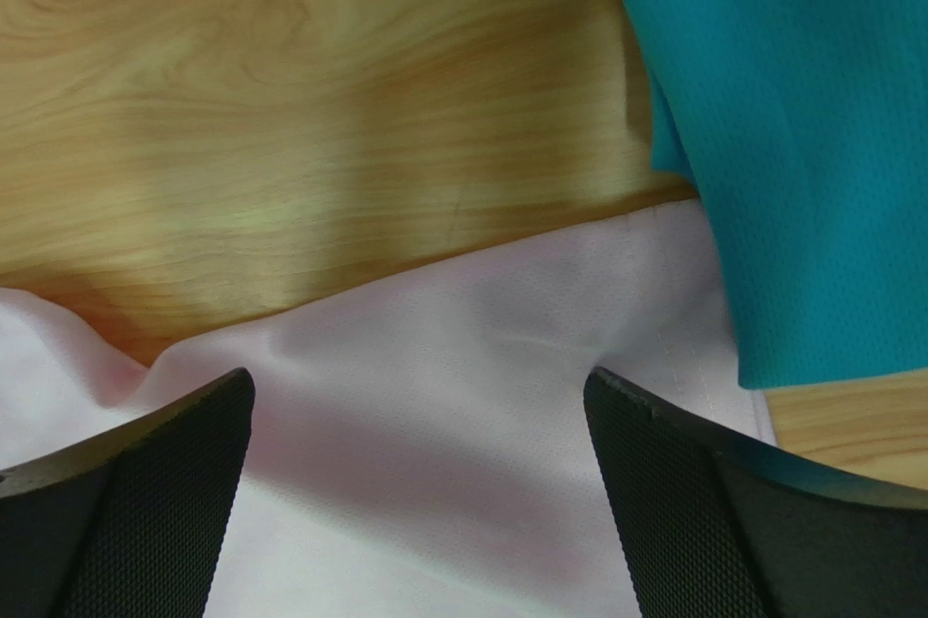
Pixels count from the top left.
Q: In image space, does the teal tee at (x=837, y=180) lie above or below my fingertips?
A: above
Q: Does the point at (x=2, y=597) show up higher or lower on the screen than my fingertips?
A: lower
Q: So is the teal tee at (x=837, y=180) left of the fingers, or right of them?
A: right
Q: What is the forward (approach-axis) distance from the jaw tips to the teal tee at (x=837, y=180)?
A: 1.1 cm
